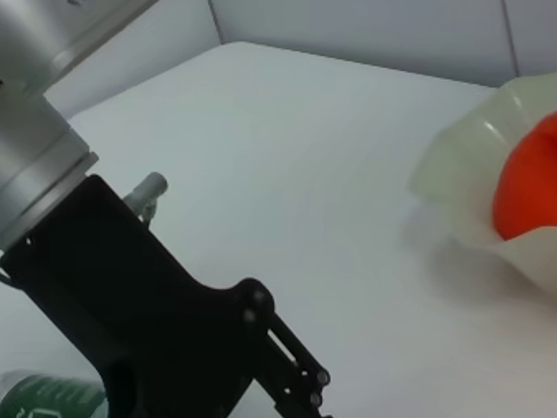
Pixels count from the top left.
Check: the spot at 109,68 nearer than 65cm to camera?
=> nope
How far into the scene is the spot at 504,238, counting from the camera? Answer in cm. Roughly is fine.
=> 51cm
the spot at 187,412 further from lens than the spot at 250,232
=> nope
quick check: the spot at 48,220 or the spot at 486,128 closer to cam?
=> the spot at 48,220
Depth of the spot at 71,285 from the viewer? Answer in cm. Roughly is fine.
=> 32cm
